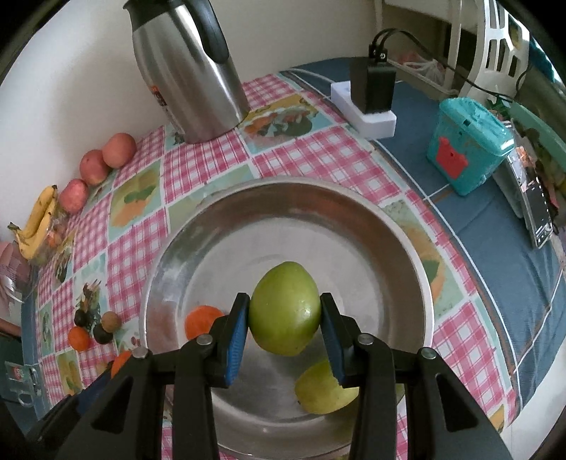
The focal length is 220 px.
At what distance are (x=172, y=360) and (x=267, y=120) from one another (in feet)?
0.988

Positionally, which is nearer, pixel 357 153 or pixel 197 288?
pixel 197 288

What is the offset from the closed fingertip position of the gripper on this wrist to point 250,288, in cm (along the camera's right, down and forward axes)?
(-2.8, 0.2, 5.3)

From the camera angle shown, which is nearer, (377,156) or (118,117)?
(377,156)

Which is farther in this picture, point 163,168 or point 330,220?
point 163,168

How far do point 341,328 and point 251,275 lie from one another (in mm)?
113

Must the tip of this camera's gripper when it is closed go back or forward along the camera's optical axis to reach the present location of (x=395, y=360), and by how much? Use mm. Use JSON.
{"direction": "back", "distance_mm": 60}

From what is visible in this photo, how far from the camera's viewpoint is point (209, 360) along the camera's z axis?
0.070m

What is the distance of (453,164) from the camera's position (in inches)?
6.37

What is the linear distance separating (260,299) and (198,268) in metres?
0.110

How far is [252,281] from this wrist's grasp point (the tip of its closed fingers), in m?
0.061

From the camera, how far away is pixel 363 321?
152 mm

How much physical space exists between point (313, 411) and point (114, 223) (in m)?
0.341

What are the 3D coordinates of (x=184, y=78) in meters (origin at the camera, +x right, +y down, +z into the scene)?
(-0.122, -0.206, 0.192)

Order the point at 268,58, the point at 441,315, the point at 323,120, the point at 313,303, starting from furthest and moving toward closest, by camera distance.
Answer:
1. the point at 268,58
2. the point at 323,120
3. the point at 441,315
4. the point at 313,303

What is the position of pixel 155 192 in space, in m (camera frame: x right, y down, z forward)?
(-0.174, -0.070, 0.257)

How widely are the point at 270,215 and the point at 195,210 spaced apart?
0.227ft

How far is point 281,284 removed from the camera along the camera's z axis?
109 millimetres

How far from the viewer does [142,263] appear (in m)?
0.216

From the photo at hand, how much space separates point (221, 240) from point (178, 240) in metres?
0.042

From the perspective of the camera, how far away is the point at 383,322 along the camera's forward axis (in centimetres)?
14.5

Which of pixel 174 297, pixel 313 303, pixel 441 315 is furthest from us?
pixel 174 297

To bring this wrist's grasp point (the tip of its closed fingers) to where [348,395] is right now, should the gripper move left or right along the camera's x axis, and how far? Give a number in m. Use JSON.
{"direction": "right", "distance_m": 0.039}

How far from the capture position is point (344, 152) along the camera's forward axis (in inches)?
8.71

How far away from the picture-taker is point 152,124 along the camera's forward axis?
0.343 m

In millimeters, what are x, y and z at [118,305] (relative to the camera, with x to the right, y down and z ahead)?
(-201, 77, 202)

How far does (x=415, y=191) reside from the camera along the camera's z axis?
18.7 cm
